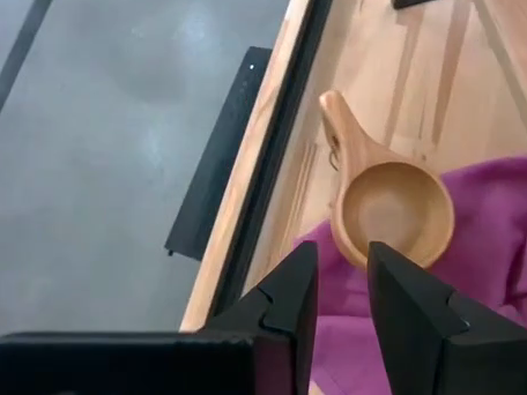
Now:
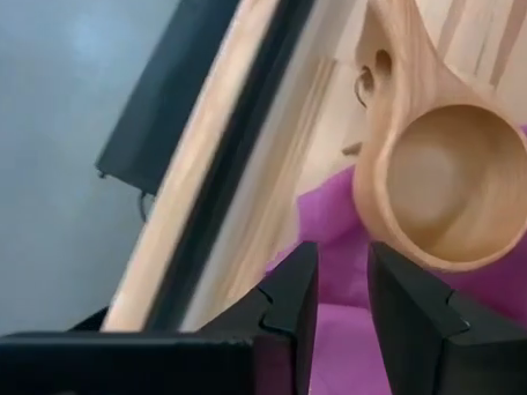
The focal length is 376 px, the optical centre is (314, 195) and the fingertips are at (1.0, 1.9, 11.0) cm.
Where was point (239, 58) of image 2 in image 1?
[252, 152]
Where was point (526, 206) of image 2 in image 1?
[447, 227]
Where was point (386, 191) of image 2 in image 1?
[344, 226]
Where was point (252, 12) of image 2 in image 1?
[258, 122]
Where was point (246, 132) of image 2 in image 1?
[260, 196]
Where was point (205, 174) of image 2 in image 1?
[235, 230]
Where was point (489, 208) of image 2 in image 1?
[434, 231]
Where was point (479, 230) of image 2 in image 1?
[430, 246]
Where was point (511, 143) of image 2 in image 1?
[432, 184]
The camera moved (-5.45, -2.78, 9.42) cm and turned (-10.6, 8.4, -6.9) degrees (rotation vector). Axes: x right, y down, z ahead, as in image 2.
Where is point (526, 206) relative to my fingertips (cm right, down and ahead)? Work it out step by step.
Match in image 1: (447, 227)
Lens distortion: small
Without the rotation = (447, 227) rotated by (10.6, -8.4, 6.9) degrees = (387, 169)
Shift in x = 387 − 526 = -139 px
Pixels from centre = 387 − 314 = 73 px
Depth = (focal length × move right − pixels from centre × move ahead) / shift = (376 × (-5.45) − 73 × 9.42) / (-139) = (-2049.2 − 687.66) / (-139) = -2736.86 / (-139) = 19.7 cm
Right of the camera = (x − centre x) × depth / focal length = (526 − 314) × 19.7 / 376 = 11.1 cm
Down from the camera = (y − centre y) × depth / focal length = (206 − 195) × 19.7 / 376 = 0.6 cm
From the fingertips = (right, down, depth) − fingertips = (11.1, 0.6, 19.7) − (1.0, 1.9, 11.0) = (10.1, -1.3, 8.7) cm
Is that point where the fingertips would close? no
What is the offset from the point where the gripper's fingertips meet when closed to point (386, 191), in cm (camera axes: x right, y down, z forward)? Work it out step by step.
Match in image 1: (344, 226)
Lens distortion: small
Without the rotation = (344, 226) rotated by (10.6, -8.4, 6.9) degrees = (289, 156)
Shift in x = 289 − 386 = -97 px
Pixels from centre = 289 − 314 = -25 px
Depth = (focal length × move right − pixels from centre × move ahead) / shift = (376 × (-5.45) − (-25) × 9.42) / (-97) = (-2049.2 − (-235.5)) / (-97) = -1813.7 / (-97) = 18.7 cm
Right of the camera = (x − centre x) × depth / focal length = (386 − 314) × 18.7 / 376 = 3.6 cm
Down from the camera = (y − centre y) × depth / focal length = (191 − 195) × 18.7 / 376 = -0.2 cm
From the fingertips = (right, down, depth) − fingertips = (3.6, -0.2, 18.7) − (1.0, 1.9, 11.0) = (2.6, -2.1, 7.7) cm
Is that point where the fingertips would close? no
